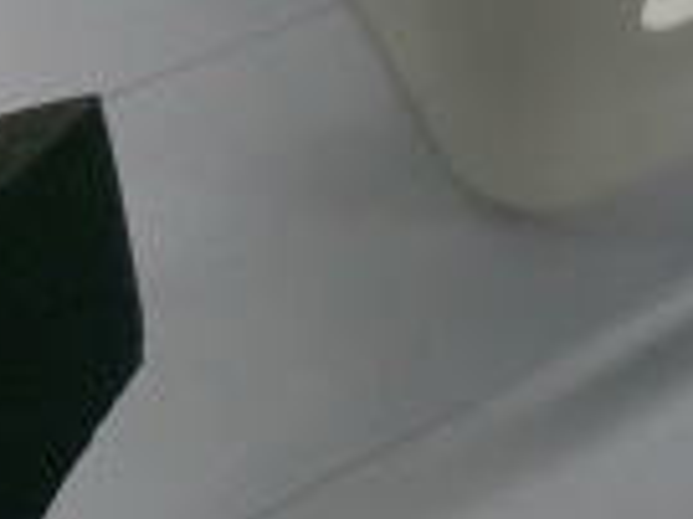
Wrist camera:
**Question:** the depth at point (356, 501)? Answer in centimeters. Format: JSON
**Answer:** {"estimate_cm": 18.7}

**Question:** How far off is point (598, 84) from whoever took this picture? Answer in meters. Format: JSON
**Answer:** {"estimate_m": 0.167}

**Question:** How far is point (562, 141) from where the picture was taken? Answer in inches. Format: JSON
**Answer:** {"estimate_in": 7.1}

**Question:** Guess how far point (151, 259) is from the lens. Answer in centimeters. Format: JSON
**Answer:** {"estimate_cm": 21.5}

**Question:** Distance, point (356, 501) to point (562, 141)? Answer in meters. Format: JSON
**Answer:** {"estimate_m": 0.068}

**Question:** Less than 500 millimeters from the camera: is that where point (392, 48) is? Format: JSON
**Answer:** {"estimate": true}

